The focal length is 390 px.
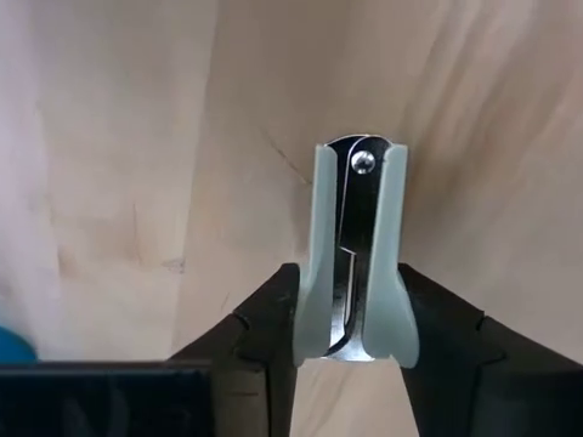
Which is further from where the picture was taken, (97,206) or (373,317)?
(97,206)

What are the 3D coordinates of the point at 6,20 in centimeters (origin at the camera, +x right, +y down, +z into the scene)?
(-6.9, -4.8, 9.8)

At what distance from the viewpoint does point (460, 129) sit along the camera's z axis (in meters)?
0.09

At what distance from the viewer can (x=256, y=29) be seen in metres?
0.09

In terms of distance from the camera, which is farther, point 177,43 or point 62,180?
point 62,180

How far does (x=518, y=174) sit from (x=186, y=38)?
8.6 cm

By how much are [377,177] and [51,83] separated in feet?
0.29

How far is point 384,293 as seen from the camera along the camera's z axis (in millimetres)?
89

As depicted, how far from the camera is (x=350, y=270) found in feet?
0.33

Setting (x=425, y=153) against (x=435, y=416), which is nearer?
(x=435, y=416)

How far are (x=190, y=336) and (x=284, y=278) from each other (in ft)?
0.24

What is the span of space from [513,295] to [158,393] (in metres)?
0.11

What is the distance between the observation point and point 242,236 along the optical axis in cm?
12.0

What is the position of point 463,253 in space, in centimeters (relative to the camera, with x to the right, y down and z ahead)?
(4.8, 1.0, 10.8)

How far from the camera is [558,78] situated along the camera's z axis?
8.1 centimetres

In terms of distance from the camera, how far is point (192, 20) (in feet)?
0.29

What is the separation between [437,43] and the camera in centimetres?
8.2

